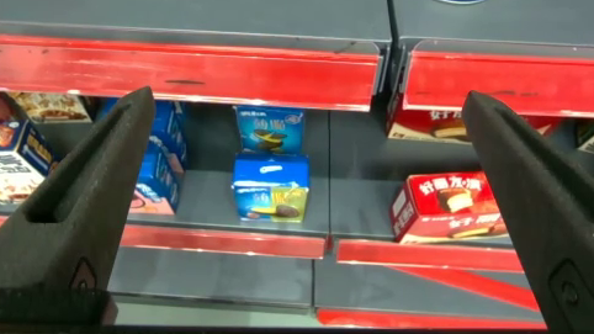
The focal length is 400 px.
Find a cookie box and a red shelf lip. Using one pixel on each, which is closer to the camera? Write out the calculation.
Cookie box: at (269, 176), depth ≈ 51.7 cm
Red shelf lip: at (573, 88), depth ≈ 28.1 cm
Comparison: 28.1 < 51.7
Closer: red shelf lip
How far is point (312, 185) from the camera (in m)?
0.63
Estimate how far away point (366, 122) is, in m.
0.69
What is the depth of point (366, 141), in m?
0.67
